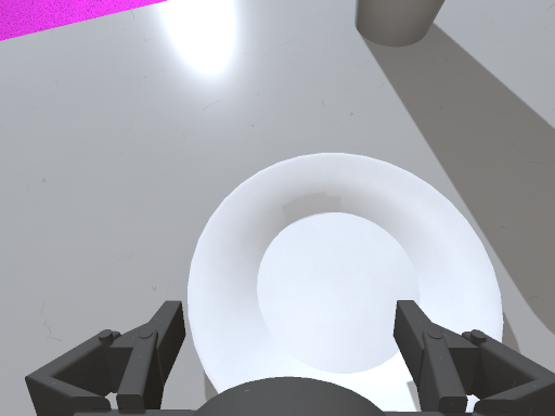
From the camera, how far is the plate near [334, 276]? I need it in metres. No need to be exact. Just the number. 0.18
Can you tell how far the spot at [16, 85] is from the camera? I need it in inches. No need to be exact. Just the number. 10
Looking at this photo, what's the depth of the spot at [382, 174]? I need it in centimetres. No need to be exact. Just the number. 19
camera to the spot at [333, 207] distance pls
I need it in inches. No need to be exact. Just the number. 8
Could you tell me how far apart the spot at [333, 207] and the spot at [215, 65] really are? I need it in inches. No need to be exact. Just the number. 6
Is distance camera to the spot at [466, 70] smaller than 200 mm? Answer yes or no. no
